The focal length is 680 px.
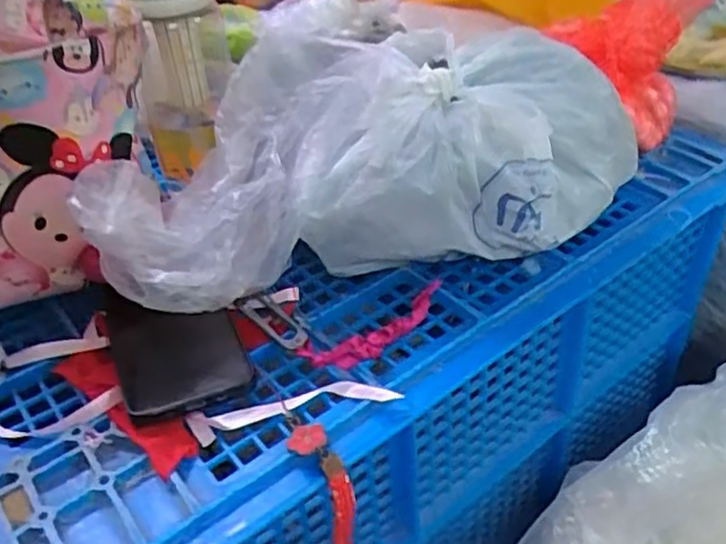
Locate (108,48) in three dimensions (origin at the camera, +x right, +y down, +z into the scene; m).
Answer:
(-0.159, -0.140, 0.425)

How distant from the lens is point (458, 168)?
424mm

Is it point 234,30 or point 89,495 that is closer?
point 89,495

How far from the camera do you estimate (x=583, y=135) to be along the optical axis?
0.465 m

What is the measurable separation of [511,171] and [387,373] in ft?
0.498

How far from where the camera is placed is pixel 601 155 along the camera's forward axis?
47.3 cm

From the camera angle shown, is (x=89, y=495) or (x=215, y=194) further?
(x=215, y=194)

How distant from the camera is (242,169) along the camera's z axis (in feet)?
1.501

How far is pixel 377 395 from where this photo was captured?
415 millimetres

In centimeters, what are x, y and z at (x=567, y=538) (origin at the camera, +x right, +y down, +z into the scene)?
(14.5, 18.9, 48.4)

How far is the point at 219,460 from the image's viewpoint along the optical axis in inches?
15.61

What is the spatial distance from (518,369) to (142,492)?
0.275 m

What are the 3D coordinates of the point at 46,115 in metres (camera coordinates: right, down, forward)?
(-0.191, -0.095, 0.409)

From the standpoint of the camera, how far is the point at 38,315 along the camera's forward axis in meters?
0.492

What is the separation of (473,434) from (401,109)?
242mm

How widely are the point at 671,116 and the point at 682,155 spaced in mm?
43

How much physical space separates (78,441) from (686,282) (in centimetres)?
53.4

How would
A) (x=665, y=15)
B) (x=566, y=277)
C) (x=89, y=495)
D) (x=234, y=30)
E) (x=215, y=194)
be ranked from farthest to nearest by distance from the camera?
1. (x=234, y=30)
2. (x=665, y=15)
3. (x=566, y=277)
4. (x=215, y=194)
5. (x=89, y=495)

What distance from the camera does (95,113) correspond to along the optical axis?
430 millimetres

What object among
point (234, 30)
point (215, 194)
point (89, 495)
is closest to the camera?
point (89, 495)

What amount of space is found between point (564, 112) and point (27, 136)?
346 mm

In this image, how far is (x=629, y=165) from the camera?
0.510 m

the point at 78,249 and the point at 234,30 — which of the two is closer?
the point at 78,249
